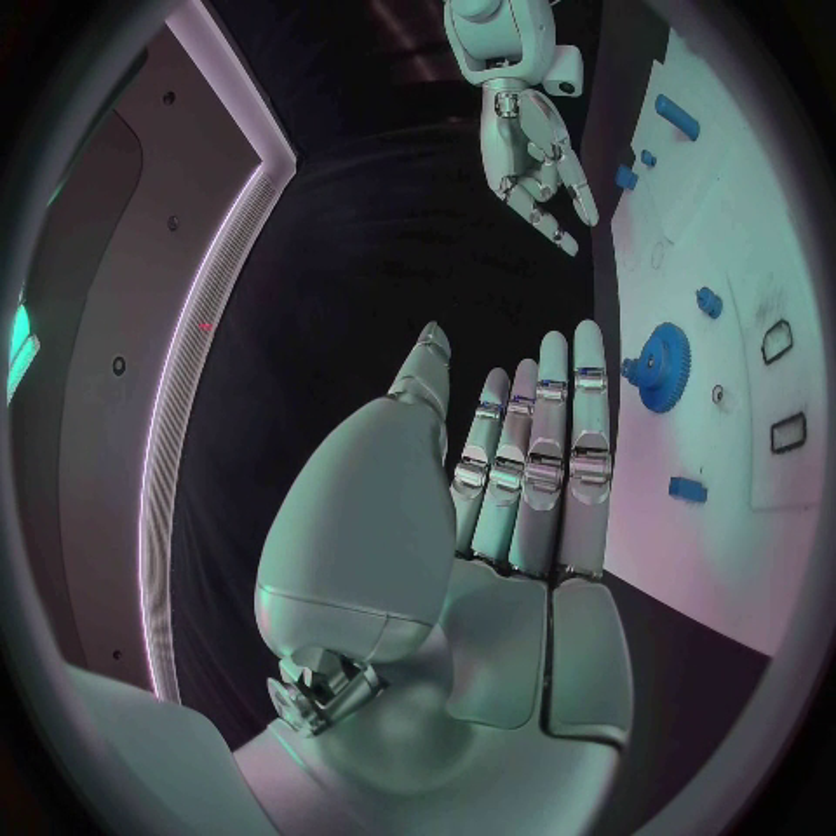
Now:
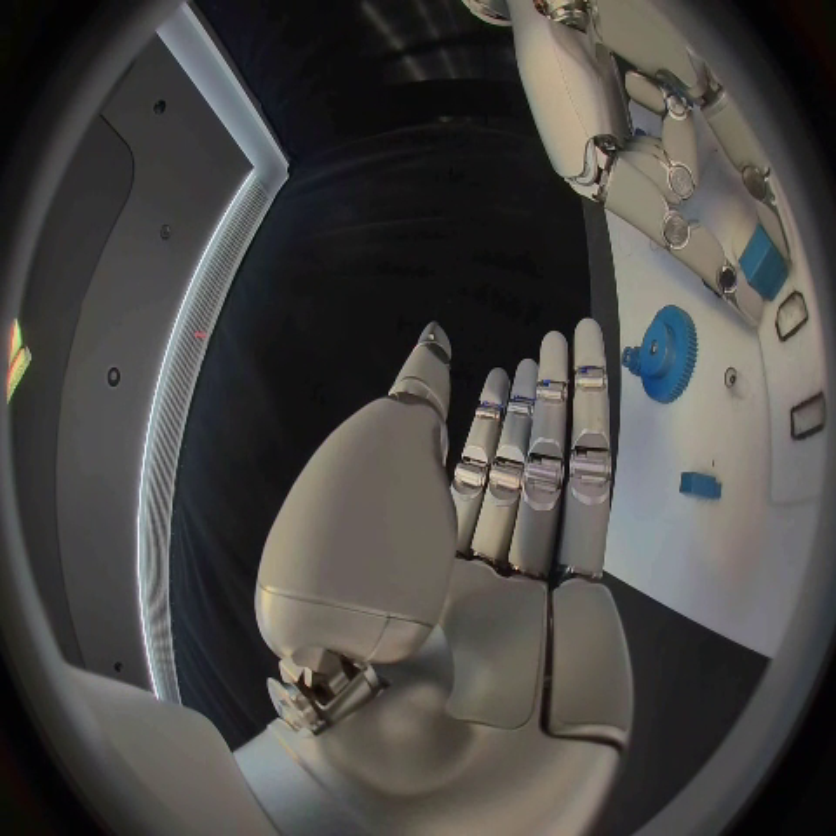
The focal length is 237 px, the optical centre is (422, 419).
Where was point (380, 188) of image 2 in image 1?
[388, 187]
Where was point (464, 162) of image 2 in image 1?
[471, 164]
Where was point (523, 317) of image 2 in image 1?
[527, 321]
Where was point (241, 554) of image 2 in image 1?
[243, 546]
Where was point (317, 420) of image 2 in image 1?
[323, 415]
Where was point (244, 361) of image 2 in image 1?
[249, 354]
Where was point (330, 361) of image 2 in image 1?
[335, 357]
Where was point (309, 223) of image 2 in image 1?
[316, 219]
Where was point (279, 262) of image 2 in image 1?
[285, 257]
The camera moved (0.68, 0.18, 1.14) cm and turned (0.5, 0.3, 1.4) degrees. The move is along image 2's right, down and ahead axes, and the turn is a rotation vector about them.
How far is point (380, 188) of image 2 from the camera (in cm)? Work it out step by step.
In image 1: (388, 187)
Lens distortion: too large to triangulate
Depth by eye ~ 73.9 cm
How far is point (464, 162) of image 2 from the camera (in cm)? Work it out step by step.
In image 1: (471, 164)
Lens distortion: too large to triangulate
Depth by eye ~ 64.5 cm
